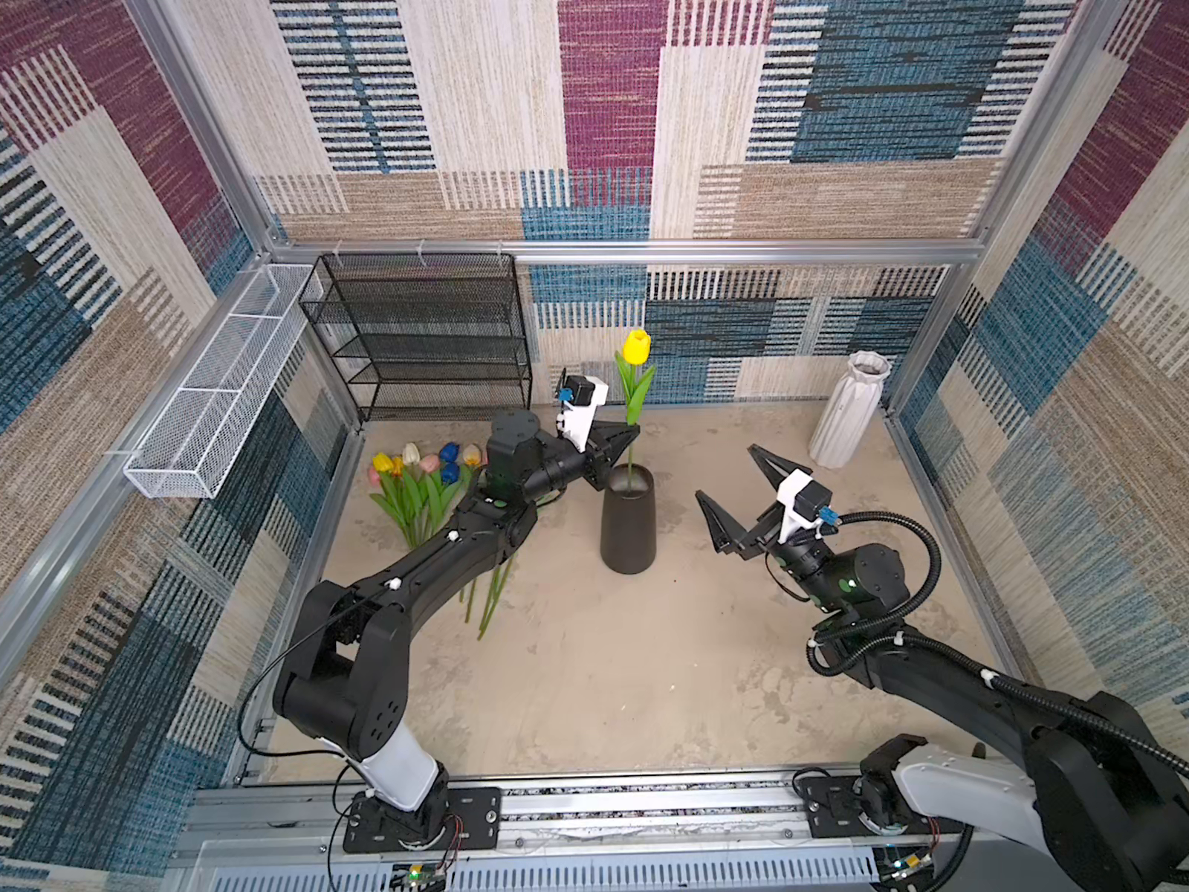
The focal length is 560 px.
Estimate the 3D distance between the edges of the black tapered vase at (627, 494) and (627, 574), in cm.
17.2
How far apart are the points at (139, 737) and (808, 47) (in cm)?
122.7
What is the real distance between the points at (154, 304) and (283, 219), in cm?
29.0
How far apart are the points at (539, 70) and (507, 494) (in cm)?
58.1
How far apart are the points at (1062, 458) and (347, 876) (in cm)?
113.3
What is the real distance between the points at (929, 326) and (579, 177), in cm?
73.6
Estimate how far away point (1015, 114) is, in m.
0.846
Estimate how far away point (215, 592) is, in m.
0.814
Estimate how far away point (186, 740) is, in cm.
75.5
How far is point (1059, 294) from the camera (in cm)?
82.5
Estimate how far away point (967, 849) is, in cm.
72.1
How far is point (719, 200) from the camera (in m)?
0.932
